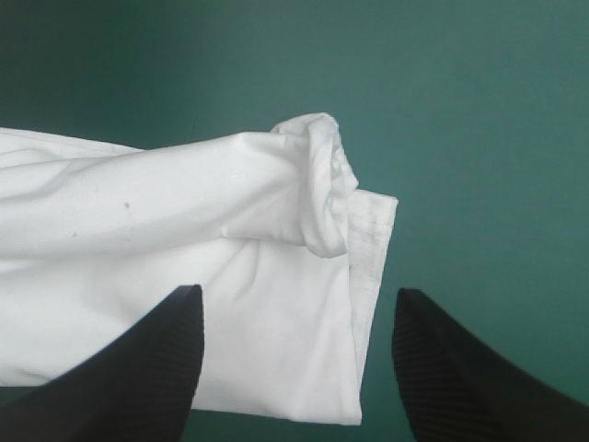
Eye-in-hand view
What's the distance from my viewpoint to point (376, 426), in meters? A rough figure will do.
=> 0.25 m from the camera.
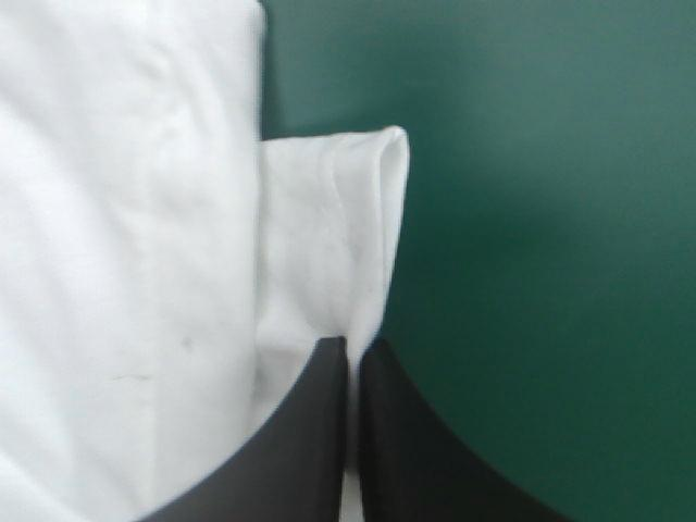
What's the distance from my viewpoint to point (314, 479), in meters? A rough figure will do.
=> 0.07 m from the camera.
